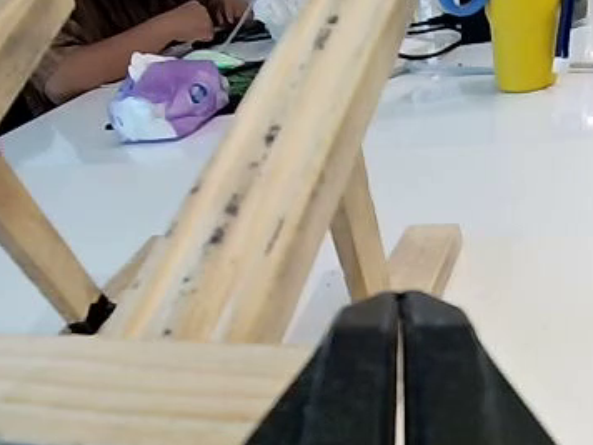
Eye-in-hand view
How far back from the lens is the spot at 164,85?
70.3 cm
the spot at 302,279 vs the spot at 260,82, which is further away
The spot at 260,82
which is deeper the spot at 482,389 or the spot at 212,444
The spot at 212,444
